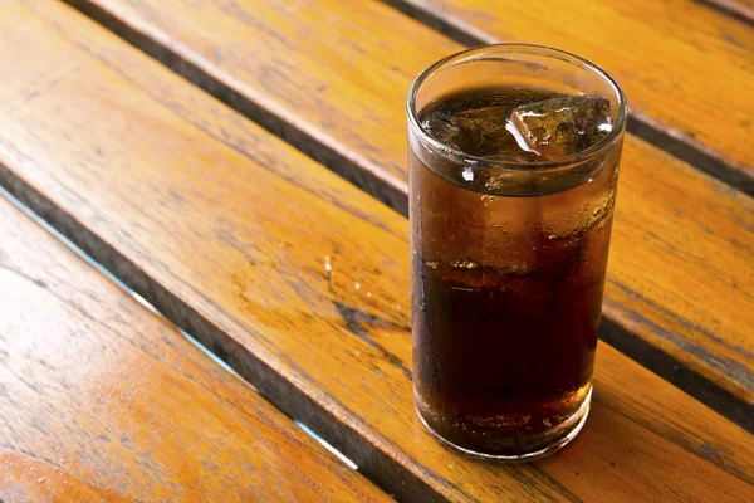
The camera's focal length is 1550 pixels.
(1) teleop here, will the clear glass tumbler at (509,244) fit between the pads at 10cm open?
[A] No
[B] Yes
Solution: B
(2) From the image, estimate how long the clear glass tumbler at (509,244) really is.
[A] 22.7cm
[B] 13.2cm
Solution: B
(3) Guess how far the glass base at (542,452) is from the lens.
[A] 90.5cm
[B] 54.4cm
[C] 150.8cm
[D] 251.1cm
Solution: B
